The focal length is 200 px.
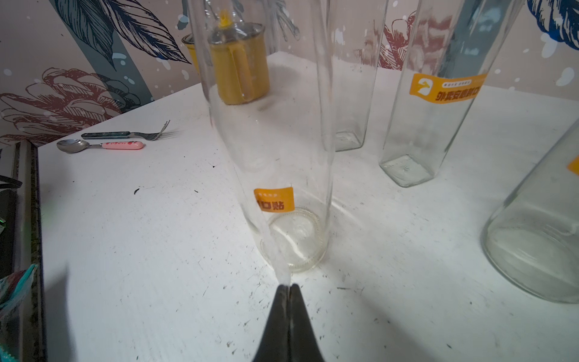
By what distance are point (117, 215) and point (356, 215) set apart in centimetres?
30.9

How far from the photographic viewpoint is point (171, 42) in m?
0.570

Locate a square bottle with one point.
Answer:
[423, 125]

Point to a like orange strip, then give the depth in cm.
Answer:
(445, 88), 17.1 cm

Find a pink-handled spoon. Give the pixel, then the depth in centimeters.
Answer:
(103,144), 38.7 centimeters

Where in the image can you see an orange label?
(274, 199)

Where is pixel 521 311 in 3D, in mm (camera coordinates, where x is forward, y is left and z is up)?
(158, -182, -97)

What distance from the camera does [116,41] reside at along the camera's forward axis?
493 mm

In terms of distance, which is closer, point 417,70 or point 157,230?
point 417,70

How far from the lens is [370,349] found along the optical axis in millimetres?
152

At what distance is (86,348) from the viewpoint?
171 mm

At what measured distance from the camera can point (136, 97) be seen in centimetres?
56.2

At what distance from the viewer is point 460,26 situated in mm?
147

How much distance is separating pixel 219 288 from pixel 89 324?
11.8 cm

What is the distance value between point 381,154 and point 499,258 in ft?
0.533

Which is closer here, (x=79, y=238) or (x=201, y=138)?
(x=79, y=238)

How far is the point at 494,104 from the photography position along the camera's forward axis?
36.2 centimetres

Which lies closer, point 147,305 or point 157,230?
point 147,305

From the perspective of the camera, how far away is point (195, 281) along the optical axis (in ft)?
0.658

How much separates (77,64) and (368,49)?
2.053ft

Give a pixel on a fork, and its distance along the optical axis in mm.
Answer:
[125,134], 409 mm

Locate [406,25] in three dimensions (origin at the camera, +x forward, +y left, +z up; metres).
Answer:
(0.483, -0.284, 0.340)
